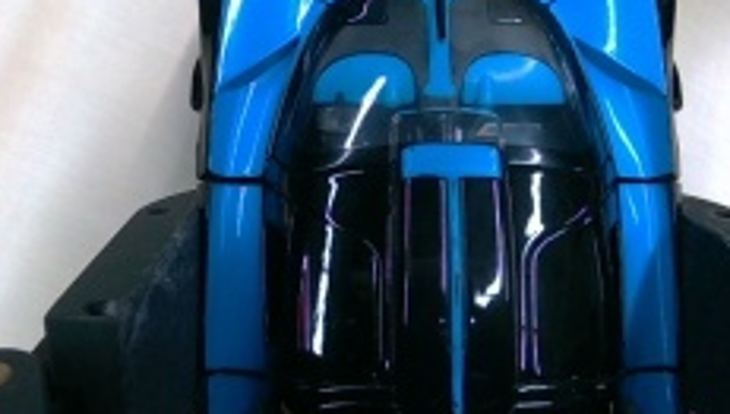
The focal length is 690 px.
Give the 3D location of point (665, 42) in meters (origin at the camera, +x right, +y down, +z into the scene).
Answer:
(0.037, -0.020, 0.084)

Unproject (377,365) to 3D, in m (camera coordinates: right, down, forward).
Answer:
(0.001, 0.017, 0.074)

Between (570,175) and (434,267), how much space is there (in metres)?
0.021

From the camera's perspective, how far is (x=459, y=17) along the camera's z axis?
8.2 centimetres

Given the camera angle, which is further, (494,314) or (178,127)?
(178,127)

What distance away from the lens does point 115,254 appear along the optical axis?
74 mm

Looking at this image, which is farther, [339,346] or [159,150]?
[159,150]

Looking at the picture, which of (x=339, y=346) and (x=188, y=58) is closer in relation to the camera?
(x=339, y=346)

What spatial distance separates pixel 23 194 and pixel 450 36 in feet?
0.306

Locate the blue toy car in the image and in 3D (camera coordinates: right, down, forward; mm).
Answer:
[437,175], at (8, -3, 72)

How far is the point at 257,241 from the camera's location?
81mm

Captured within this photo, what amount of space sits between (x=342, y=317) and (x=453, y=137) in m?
0.023

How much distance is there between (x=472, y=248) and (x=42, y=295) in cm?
9.2

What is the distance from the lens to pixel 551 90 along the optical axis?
0.080 meters

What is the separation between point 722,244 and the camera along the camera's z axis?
75 millimetres

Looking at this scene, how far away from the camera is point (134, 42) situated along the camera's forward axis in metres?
0.138

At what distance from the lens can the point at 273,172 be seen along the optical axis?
0.081 metres

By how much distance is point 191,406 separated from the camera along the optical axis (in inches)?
3.14
